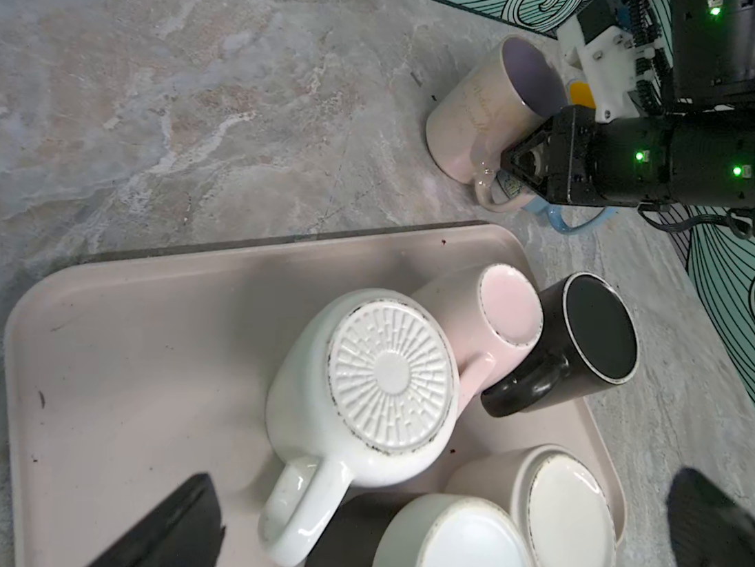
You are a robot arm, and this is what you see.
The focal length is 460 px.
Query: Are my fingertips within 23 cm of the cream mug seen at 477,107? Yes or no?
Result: no
